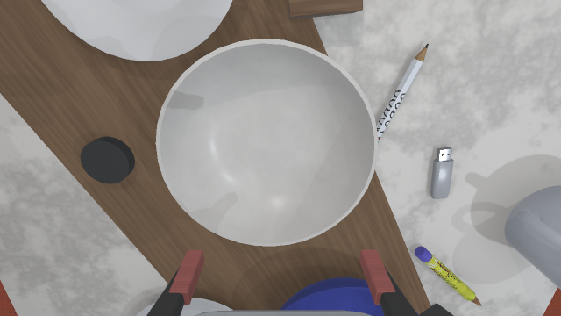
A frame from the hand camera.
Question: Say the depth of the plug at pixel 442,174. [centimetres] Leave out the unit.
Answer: 27.7

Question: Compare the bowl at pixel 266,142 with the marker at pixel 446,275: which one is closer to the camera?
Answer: bowl

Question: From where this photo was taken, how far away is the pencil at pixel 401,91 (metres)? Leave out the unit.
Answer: 0.246

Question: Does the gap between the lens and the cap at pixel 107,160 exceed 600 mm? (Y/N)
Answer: N

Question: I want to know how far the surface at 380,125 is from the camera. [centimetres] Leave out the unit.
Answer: 25.8

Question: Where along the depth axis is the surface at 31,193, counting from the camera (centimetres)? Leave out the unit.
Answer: 29.2

